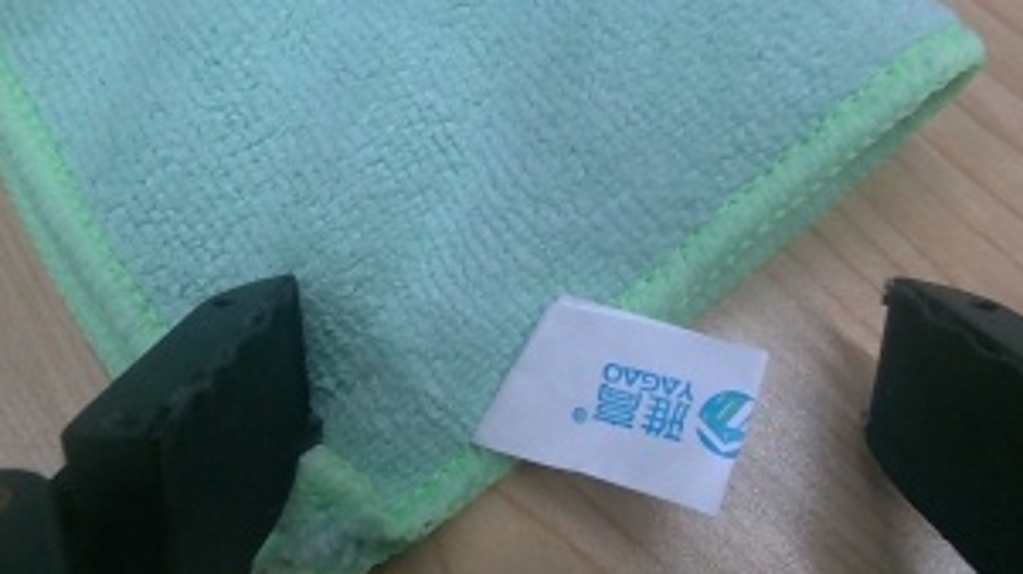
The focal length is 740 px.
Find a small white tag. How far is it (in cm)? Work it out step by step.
Location: (623, 399)
Opposite edges: (518, 367), (746, 434)
Apparent span = √((746 − 518)² + (434 − 367)²) = 238 px
True span ≈ 2.9 cm
Depth = focal length × true span / apparent span = 740 × 2.9 / 238 = 9.0 cm
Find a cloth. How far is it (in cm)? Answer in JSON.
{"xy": [470, 93], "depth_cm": 9.9}
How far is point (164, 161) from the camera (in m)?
0.100
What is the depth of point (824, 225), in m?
0.114
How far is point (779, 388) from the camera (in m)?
0.105
